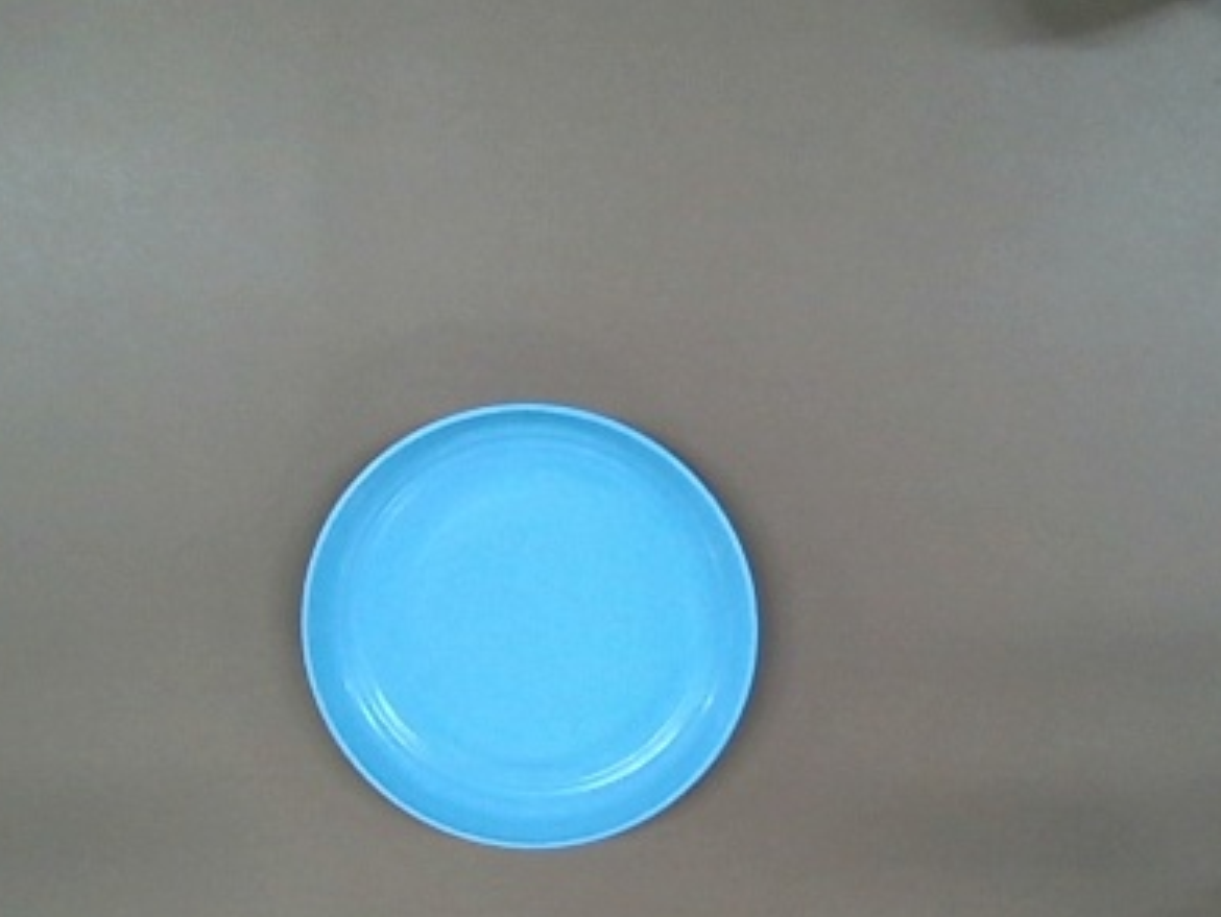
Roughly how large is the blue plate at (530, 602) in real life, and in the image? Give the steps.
Actual size ~ 19.7 cm
Opposite edges: (305, 625), (756, 625)
Apparent size = 756 - 305 = 451 px
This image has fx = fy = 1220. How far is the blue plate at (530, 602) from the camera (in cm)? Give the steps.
Distance from the camera = focal length * actual size / apparent size = 1220 * 19.7 / 451 = 53.3 cm
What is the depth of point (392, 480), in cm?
52.3
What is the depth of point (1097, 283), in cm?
51.5
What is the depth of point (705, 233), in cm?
51.3
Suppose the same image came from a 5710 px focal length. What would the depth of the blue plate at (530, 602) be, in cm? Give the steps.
Distance from the camera = focal length * actual size / apparent size = 5710 * 19.7 / 451 = 249.4 cm
